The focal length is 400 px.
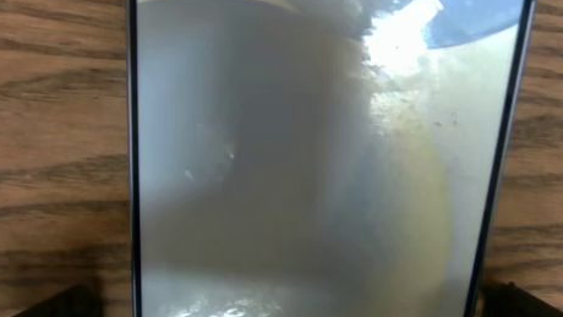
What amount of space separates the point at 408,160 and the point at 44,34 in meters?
0.082

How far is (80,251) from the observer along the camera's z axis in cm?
9.3

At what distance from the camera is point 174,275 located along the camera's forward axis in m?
0.094

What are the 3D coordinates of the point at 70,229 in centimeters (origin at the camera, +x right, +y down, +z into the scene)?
(-4.9, 1.7, 9.2)

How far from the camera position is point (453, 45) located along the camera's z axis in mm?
82

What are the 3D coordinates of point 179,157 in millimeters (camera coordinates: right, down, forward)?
(-23, 0, 88)

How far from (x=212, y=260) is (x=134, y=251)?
18mm

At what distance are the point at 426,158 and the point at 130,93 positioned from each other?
0.066 meters

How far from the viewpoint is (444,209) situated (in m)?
0.090

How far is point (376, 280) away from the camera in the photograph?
0.094 meters

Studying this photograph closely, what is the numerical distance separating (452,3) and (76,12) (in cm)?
7.7

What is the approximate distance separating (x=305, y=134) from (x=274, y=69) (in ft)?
0.050

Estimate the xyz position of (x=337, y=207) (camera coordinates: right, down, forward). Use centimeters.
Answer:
(1.3, 1.1, 9.0)

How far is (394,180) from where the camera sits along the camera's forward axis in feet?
0.291

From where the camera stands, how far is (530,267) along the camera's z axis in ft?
0.305

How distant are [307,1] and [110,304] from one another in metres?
0.083

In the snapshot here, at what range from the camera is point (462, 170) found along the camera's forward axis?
88 mm

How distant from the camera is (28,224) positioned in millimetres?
92
